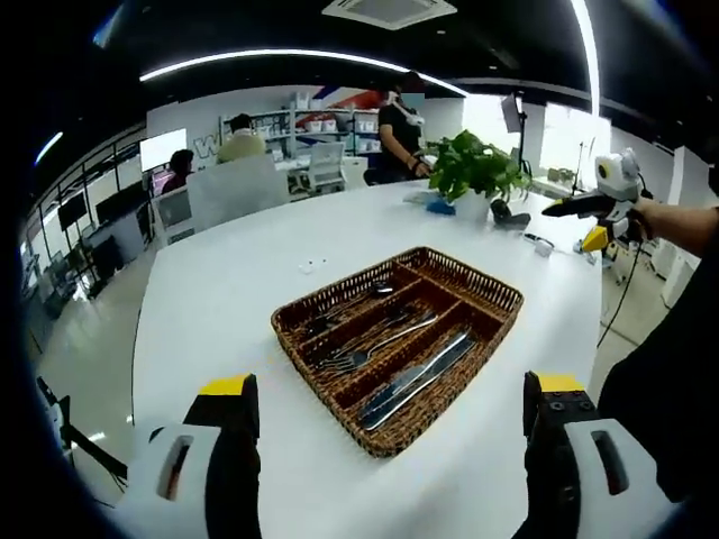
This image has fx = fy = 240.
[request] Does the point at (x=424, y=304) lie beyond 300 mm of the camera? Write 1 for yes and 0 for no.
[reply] 1
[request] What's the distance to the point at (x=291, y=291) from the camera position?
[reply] 450 mm
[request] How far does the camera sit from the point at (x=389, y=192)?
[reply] 1147 mm
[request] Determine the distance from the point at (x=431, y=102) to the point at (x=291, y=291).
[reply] 6570 mm
